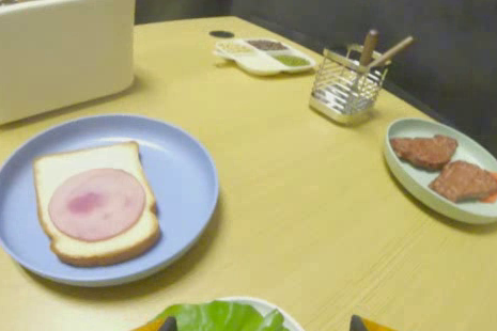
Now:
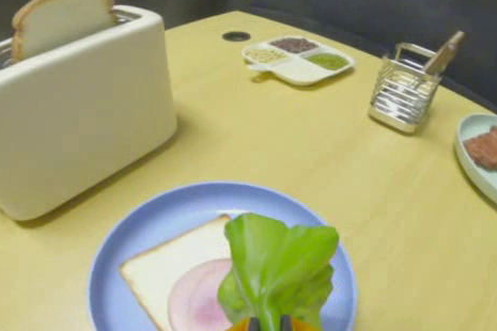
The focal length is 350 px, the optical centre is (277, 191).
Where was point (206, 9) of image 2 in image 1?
[209, 11]
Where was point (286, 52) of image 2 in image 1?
[256, 49]
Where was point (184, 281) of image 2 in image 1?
[76, 178]
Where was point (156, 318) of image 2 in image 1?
[41, 200]
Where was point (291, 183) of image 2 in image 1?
[207, 138]
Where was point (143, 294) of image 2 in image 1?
[41, 181]
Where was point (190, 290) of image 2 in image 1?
[77, 185]
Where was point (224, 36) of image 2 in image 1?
[211, 33]
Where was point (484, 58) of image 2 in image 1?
[447, 75]
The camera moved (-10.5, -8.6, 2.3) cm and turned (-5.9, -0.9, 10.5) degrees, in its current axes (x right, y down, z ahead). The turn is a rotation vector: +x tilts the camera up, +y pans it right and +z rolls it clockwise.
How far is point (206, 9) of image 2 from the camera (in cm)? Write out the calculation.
In image 1: (209, 11)
Lens distortion: too large to triangulate
Depth: about 84.3 cm
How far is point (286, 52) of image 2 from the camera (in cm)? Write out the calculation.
In image 1: (256, 49)
Lens distortion: too large to triangulate
Depth: about 55.8 cm
